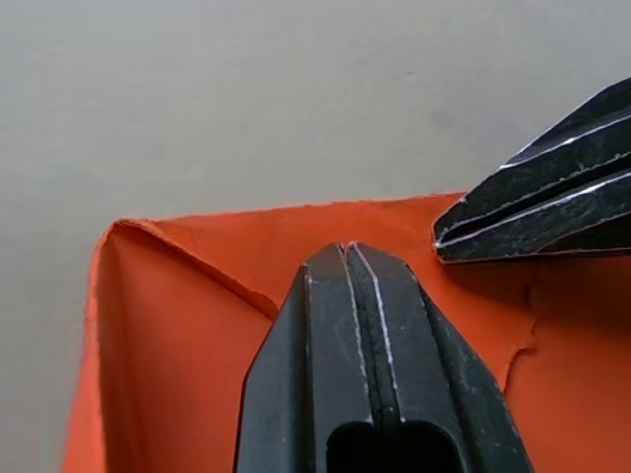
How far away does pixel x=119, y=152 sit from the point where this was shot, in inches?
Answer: 4.2 in.
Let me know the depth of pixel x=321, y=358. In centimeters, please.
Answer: 6.4 cm.
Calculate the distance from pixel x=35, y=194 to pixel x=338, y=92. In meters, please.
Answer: 0.070 m.
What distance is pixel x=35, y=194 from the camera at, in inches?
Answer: 3.9 in.
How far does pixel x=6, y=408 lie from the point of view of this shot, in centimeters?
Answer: 8.1 cm.
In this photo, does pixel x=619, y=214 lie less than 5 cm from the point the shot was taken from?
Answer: No.
